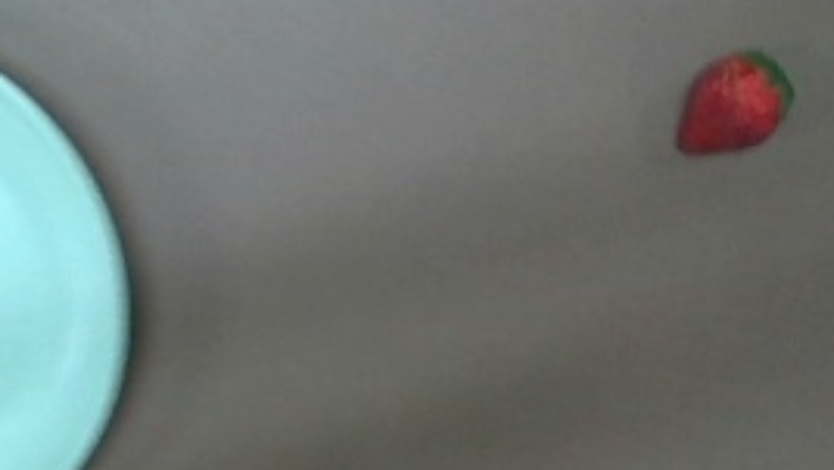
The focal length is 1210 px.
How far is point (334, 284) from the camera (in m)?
0.44
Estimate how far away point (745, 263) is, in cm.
44.3
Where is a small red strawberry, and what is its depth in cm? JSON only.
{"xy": [739, 98], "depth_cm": 39.6}
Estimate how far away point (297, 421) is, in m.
0.45
